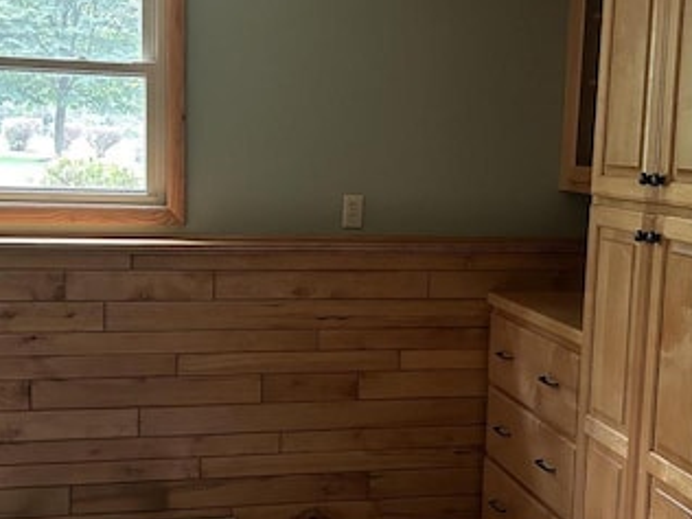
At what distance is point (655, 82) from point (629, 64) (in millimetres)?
141

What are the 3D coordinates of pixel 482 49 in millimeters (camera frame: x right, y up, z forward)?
(462, 709, 3341)

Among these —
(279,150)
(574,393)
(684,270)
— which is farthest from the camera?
(279,150)

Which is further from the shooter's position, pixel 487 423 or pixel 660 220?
pixel 487 423

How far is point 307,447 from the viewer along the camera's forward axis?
10.7 ft

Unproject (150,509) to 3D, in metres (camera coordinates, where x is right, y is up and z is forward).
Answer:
(-0.63, -0.80, 3.16)

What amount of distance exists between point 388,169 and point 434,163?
16cm

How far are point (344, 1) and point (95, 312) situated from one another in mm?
1274

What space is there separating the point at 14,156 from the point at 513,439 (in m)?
1.80

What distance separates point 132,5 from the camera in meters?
3.13

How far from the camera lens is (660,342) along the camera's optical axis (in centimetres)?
223

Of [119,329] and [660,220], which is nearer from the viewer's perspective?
[660,220]

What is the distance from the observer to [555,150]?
3439 mm

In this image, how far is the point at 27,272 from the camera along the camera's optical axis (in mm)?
2994

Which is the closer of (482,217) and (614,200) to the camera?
(614,200)

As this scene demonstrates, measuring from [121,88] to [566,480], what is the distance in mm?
1803

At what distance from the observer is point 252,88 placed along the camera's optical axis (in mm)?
3180

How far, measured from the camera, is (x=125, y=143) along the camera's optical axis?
125 inches

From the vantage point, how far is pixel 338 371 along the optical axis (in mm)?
3255

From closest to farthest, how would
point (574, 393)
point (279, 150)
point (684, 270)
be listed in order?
point (684, 270) < point (574, 393) < point (279, 150)

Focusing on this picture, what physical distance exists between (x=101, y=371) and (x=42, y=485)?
0.40 m

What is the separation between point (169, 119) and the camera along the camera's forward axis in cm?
313

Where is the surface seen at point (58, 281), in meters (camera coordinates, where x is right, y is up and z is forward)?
(-0.88, -0.07, 3.02)
